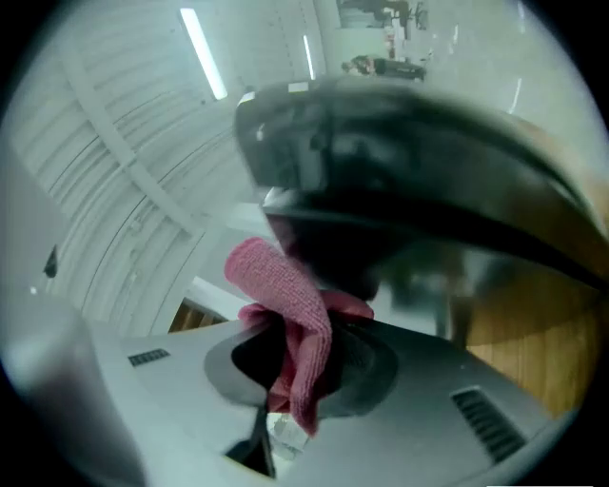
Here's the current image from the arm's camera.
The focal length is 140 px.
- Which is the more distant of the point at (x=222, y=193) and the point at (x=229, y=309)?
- the point at (x=222, y=193)
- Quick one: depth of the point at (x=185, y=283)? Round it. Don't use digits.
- one hundred twenty-five centimetres
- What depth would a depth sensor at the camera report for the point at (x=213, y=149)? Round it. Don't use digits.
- one hundred forty-nine centimetres
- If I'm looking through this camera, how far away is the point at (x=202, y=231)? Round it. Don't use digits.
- one hundred forty-one centimetres
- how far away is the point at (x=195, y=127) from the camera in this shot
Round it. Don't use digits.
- one hundred sixteen centimetres
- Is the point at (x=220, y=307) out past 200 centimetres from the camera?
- no
